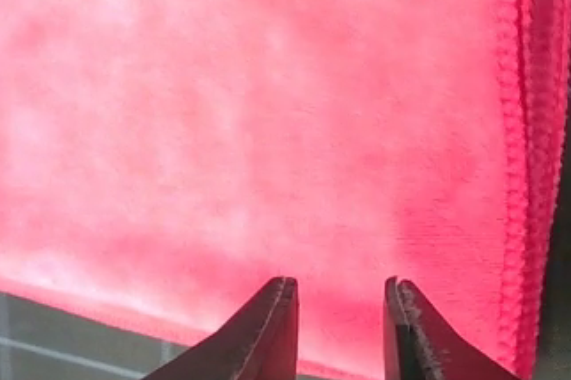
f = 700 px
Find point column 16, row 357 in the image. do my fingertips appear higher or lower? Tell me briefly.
In the image, the fingertips appear higher than point column 16, row 357.
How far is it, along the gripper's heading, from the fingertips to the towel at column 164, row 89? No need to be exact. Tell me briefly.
Around 10cm to go.
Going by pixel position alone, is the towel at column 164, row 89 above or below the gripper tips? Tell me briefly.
The towel at column 164, row 89 appears above the gripper tips in the picture.
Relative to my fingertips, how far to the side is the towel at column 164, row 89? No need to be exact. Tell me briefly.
6cm left or so.
